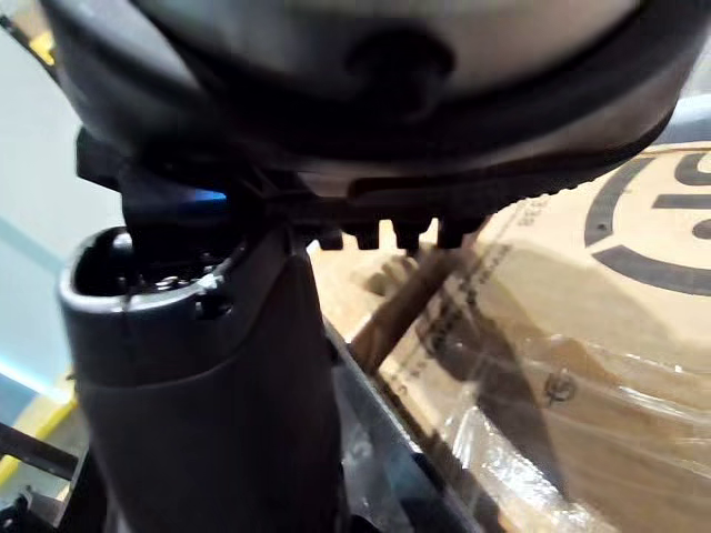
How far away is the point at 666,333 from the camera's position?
0.365 ft

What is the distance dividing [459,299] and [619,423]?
0.074m

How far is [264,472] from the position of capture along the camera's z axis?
0.064m

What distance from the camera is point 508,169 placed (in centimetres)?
6.1

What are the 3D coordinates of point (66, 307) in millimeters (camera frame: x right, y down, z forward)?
(-45, 5, 51)

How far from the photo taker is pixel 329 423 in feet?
0.290

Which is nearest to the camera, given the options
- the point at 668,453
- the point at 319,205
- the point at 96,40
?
the point at 96,40

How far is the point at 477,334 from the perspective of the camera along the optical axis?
0.145 metres

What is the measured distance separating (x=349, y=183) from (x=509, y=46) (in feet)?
0.104

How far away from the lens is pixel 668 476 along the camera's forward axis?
9.0cm

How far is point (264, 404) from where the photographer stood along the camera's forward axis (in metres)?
0.062

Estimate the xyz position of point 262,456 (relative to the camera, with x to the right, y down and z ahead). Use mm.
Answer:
(-19, 35, 63)

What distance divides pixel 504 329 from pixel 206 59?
135 mm

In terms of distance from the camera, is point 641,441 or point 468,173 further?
point 641,441

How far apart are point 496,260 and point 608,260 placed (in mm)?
45

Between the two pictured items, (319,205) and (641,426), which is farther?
(641,426)

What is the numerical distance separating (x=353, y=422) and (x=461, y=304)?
7.6 cm

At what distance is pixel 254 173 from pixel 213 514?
0.205ft

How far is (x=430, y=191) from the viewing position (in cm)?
6.5

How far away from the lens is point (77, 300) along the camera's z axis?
5.0 cm

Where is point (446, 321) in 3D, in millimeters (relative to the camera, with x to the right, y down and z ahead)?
(39, 23, 157)

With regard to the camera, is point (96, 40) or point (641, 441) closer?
point (96, 40)

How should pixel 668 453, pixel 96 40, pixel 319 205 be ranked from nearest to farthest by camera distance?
1. pixel 96 40
2. pixel 319 205
3. pixel 668 453
